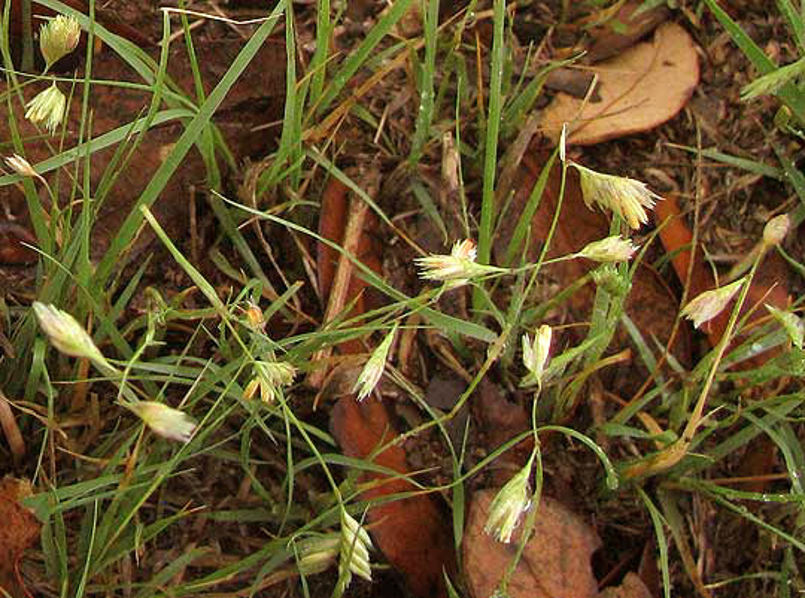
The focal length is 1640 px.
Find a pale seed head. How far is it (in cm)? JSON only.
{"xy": [164, 419], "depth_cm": 20.9}
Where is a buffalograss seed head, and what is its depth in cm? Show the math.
Pixel: (455, 266)
Edge pixels: (419, 267), (504, 269)
Size in pixels = sqrt((504 - 419)^2 + (269 - 267)^2) = 85 px
Real size ≈ 1.2 cm
Distance = focal length * real size / size in pixels = 1640 * 1.2 / 85 = 23.2 cm
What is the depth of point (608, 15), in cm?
30.8
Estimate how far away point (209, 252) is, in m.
0.28
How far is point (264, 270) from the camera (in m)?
0.28
